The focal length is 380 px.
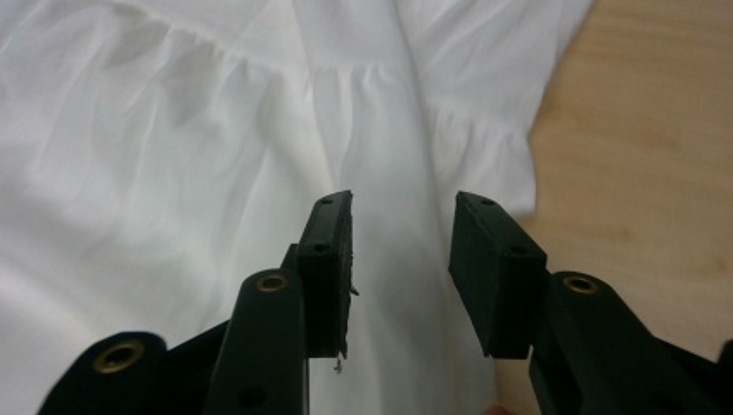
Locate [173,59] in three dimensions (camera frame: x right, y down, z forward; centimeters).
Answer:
(-13.1, -10.1, 25.5)

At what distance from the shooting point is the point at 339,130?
0.645 feet

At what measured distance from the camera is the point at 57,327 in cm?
16.2

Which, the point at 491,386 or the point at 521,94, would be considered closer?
the point at 491,386

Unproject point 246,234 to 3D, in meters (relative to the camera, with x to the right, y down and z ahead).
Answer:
(-0.056, 0.013, 0.175)

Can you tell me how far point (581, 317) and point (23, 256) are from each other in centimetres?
23.4

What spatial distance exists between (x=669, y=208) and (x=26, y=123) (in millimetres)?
363

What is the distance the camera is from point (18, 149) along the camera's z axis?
0.740 feet

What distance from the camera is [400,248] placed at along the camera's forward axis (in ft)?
0.515

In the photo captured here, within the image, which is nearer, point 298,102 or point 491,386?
point 491,386

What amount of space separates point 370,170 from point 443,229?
0.044 meters

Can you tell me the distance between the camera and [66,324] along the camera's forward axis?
6.43 inches

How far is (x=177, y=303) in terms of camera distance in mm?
163

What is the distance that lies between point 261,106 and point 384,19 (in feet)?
0.322

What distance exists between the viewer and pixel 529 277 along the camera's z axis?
0.242ft

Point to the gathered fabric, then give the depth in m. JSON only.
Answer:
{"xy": [260, 156], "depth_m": 0.195}

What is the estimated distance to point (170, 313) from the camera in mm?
161
